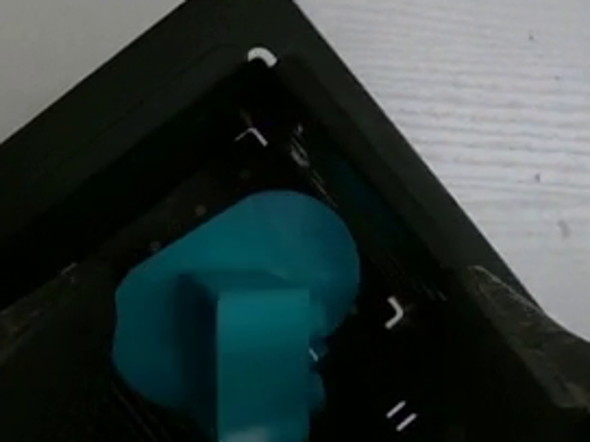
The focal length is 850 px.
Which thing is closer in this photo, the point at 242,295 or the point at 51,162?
the point at 51,162

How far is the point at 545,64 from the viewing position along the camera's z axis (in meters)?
0.290

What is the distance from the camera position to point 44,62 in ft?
0.918

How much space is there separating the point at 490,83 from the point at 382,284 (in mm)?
117

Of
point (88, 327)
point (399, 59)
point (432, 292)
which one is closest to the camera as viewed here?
point (88, 327)

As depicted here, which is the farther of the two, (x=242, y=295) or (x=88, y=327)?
(x=242, y=295)

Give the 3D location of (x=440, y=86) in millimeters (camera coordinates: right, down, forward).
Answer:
(50, -46, 288)

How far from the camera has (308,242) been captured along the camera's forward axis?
0.650ft

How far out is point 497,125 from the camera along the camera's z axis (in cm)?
28.9

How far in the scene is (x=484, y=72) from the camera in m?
0.289

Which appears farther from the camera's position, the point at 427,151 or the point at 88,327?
the point at 427,151

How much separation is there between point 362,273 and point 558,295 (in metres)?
0.117

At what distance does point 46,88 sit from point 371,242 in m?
0.141

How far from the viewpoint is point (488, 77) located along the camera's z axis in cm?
28.9

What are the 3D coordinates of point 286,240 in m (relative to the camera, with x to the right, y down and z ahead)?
(-0.002, 0.004, 0.198)

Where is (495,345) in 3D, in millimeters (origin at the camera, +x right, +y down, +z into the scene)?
(27, 16, 113)

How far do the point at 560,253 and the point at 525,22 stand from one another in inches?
3.15

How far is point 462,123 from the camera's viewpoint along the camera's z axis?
0.288 meters

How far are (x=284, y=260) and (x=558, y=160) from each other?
13.5 centimetres

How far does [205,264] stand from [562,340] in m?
0.106

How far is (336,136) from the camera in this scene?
0.510 feet

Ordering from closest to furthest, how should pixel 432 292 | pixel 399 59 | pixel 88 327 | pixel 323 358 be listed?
pixel 88 327 < pixel 432 292 < pixel 323 358 < pixel 399 59

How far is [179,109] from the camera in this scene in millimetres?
153
